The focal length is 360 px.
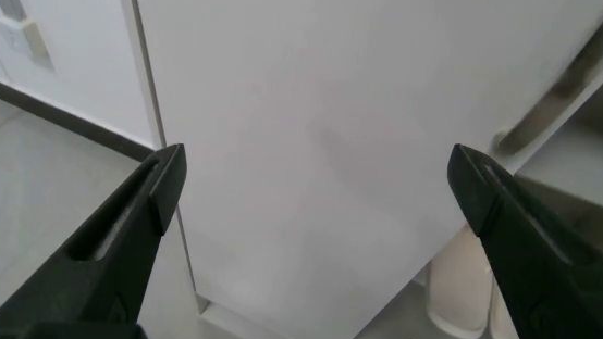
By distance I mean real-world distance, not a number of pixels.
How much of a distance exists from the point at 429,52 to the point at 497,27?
0.032 meters

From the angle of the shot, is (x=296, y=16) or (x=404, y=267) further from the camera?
(x=404, y=267)

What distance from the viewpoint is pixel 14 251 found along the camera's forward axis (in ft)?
2.451

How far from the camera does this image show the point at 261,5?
19.7 centimetres

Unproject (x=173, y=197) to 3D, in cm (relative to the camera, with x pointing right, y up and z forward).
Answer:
(-4.0, -0.9, 11.0)

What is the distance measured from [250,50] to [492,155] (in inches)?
6.25

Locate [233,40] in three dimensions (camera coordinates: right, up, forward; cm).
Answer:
(-4.3, 8.0, 21.8)

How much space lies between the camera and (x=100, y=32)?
0.679m

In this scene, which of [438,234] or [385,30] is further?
[438,234]

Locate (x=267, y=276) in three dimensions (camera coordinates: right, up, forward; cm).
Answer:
(-4.4, -13.4, 43.9)

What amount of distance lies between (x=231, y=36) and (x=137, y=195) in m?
0.152

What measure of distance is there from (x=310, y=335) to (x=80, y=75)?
0.746 meters

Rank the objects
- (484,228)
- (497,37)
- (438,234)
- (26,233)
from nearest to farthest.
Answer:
(484,228) < (497,37) < (438,234) < (26,233)

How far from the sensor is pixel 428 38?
178 millimetres

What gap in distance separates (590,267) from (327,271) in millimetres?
312

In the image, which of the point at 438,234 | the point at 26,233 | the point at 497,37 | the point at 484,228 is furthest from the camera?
the point at 26,233

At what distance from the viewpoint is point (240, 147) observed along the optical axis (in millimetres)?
285

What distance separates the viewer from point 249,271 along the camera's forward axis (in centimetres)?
44.9

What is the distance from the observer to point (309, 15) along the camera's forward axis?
191 mm

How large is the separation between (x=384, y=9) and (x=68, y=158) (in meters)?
0.978

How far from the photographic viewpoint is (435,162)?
22.7 cm

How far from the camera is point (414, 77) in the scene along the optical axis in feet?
0.638
